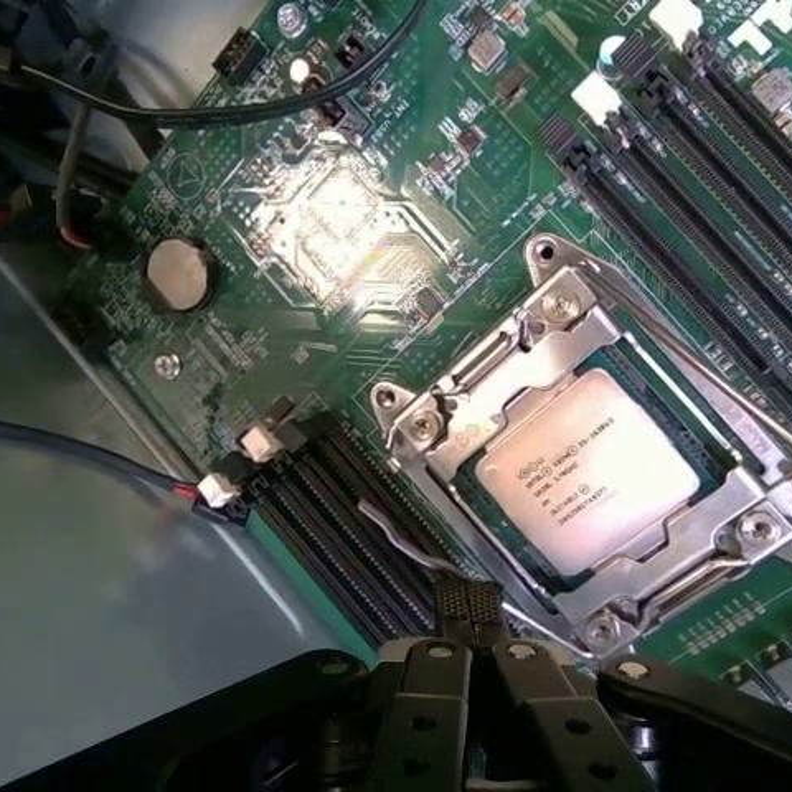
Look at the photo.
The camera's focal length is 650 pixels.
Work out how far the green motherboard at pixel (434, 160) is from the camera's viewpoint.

Somewhere near 16.1 centimeters.

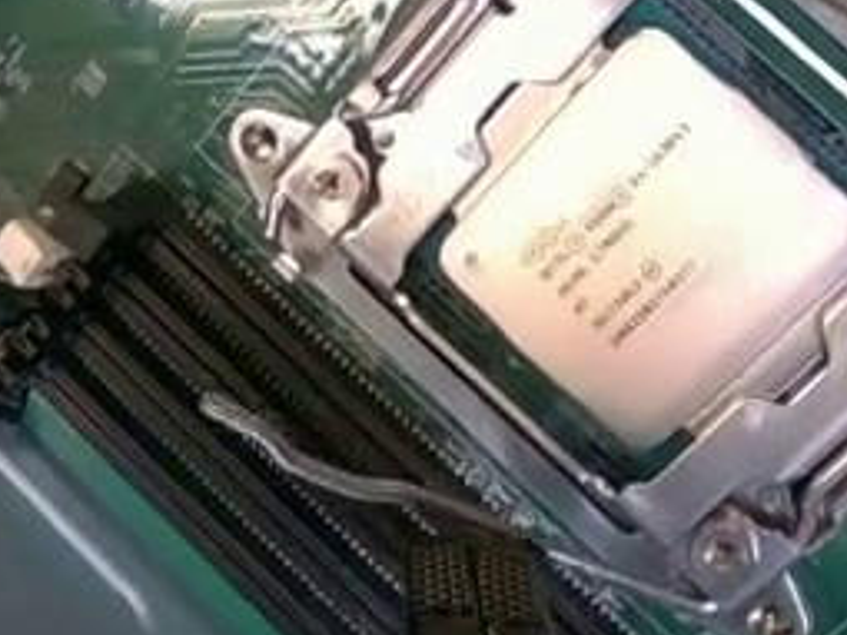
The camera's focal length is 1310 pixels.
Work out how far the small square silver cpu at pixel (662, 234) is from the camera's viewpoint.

Somewhere near 15.9 centimeters.

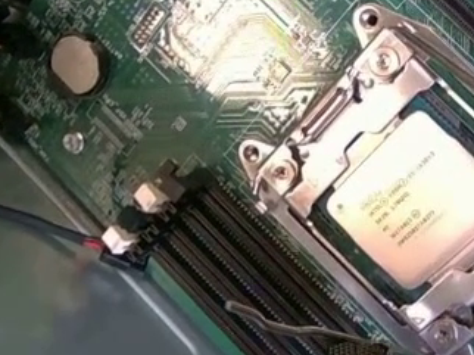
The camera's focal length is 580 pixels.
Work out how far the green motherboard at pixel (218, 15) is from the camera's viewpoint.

Somewhere near 18.3 centimeters.

